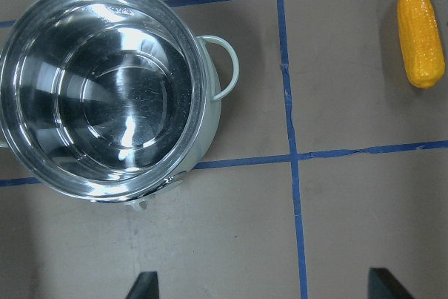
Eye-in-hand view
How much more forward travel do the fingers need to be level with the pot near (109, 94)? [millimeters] about 324 mm
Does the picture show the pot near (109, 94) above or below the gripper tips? above
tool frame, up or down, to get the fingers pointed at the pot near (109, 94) up
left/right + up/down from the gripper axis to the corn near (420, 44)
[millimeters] right by 226 mm, up by 173 mm
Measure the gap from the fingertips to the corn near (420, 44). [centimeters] about 41.0 cm
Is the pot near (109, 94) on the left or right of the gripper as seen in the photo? left
